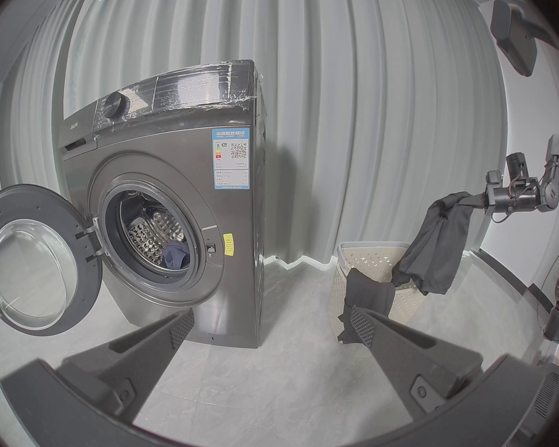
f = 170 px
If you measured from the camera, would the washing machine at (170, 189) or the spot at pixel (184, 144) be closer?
spot at pixel (184, 144)

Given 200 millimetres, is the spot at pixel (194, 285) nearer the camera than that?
nope

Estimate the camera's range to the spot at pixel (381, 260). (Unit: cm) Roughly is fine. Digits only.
69

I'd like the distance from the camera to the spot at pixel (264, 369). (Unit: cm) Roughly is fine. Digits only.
49

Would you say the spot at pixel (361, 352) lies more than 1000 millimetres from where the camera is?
nope

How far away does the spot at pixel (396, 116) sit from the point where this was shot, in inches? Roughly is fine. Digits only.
30

